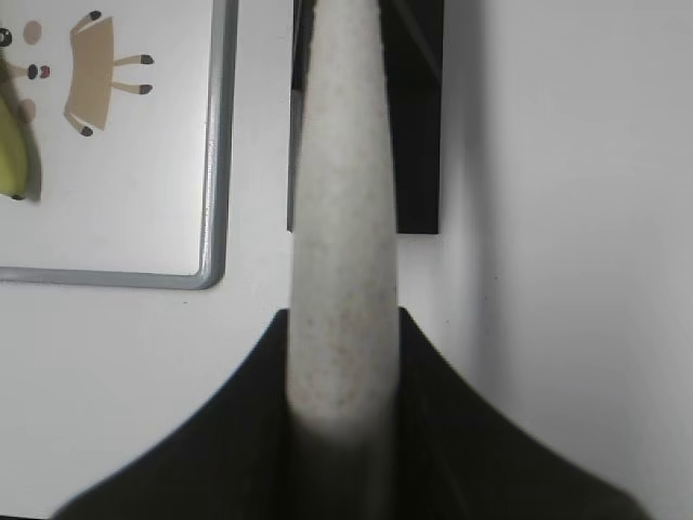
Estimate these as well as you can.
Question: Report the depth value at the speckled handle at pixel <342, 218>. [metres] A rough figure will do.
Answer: 0.09 metres

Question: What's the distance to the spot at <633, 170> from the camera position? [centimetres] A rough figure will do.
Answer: 26 centimetres

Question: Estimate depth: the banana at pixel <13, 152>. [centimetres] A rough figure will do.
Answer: 28 centimetres

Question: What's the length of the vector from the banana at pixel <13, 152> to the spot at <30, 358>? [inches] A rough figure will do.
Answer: 4 inches

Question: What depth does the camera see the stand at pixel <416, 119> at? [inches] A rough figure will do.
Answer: 11 inches

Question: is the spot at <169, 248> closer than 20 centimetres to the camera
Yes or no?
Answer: No

